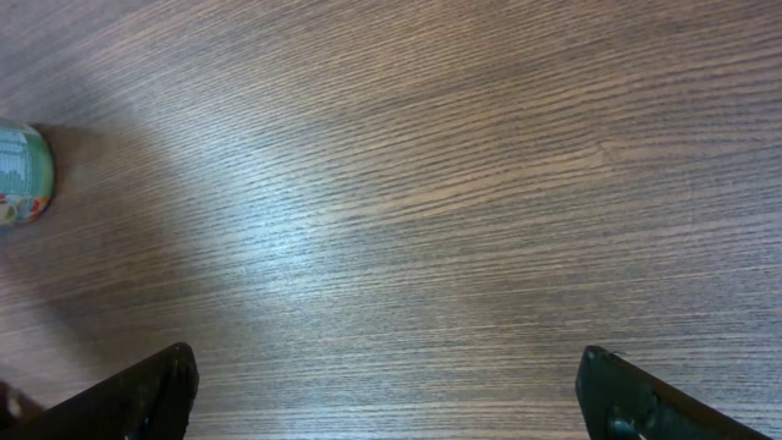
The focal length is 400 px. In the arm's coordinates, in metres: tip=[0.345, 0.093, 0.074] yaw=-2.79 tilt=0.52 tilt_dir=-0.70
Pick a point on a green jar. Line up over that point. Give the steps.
Green jar: at (26, 154)
Where the gripper would land: (439, 300)
Offset right in the image ≈ -0.242 m
Offset up in the image ≈ 0.074 m
Image right, in the arm's axes = (cos(yaw), sin(yaw)) = (cos(-2.79), sin(-2.79)) = (-0.939, -0.344)
Image up, in the arm's axes = (-sin(yaw), cos(yaw)) = (0.344, -0.939)
Move = offset right × image right + offset up × image up = -0.242 × (-0.939, -0.344) + 0.074 × (0.344, -0.939) = (0.253, 0.014) m
Target = tip + move = (0.345, 0.093) + (0.253, 0.014) = (0.598, 0.107) m
Length of the move = √(0.253² + 0.014²) = 0.253 m
Lined up already (within 0.02 m)? 0.253 ≥ 0.02, so no
